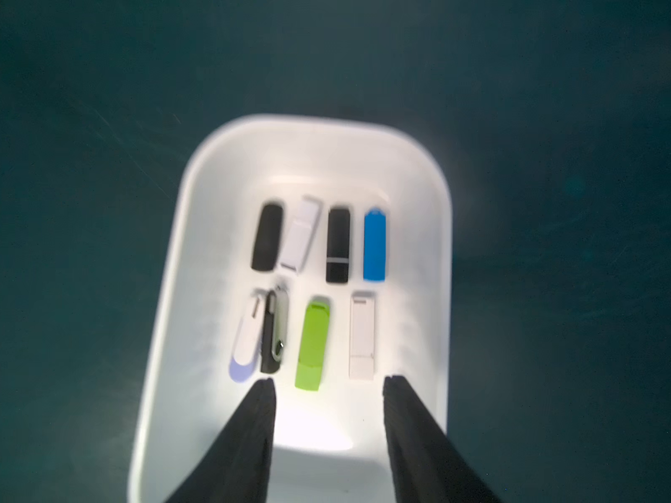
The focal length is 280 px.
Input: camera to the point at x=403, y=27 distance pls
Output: 10.4 inches
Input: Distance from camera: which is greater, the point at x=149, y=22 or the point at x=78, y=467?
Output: The point at x=149, y=22
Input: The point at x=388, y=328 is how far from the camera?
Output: 8.9 inches
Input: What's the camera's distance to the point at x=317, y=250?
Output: 9.1 inches
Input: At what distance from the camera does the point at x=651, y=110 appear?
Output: 10.2 inches
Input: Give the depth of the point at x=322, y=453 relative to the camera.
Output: 8.4 inches
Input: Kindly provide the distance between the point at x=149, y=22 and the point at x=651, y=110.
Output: 18.5 inches
